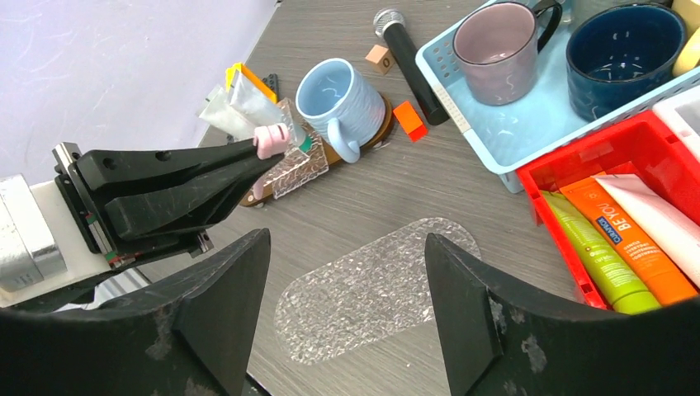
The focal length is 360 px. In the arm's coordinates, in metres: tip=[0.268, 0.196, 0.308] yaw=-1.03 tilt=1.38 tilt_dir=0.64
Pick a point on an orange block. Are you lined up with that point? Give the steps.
Orange block: at (404, 111)
Where the gripper would land if it went straight down: (479, 324)
Offset right in the picture ≈ -0.050 m
Offset up in the picture ≈ 0.283 m
Picture right, in the arm's axes = (cos(yaw), sin(yaw)) = (cos(-1.03), sin(-1.03)) = (0.515, -0.857)
Picture up, in the arm's axes = (-sin(yaw), cos(yaw)) = (0.857, 0.515)
Move = offset right · picture right + offset up · picture up = -0.050 · (0.515, -0.857) + 0.283 · (0.857, 0.515) = (0.217, 0.189) m
Goal = tip + move = (0.268, 0.196) + (0.217, 0.189) = (0.485, 0.385) m
Length of the move = √(0.217² + 0.189²) = 0.288 m
Lined up (within 0.02 m)? 0.288 ≥ 0.02, so no
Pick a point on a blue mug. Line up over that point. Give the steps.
Blue mug: at (341, 106)
Where the gripper would land if it went straight down: (479, 324)
Offset right in the picture ≈ -0.105 m
Offset up in the picture ≈ 0.251 m
Picture right, in the arm's axes = (cos(yaw), sin(yaw)) = (cos(-1.03), sin(-1.03)) = (0.515, -0.857)
Picture up, in the arm's axes = (-sin(yaw), cos(yaw)) = (0.857, 0.515)
Move = offset right · picture right + offset up · picture up = -0.105 · (0.515, -0.857) + 0.251 · (0.857, 0.515) = (0.161, 0.219) m
Goal = tip + move = (0.268, 0.196) + (0.161, 0.219) = (0.429, 0.415) m
Length of the move = √(0.161² + 0.219²) = 0.272 m
Lined up to begin with (within 0.02 m)? 0.272 ≥ 0.02, so no
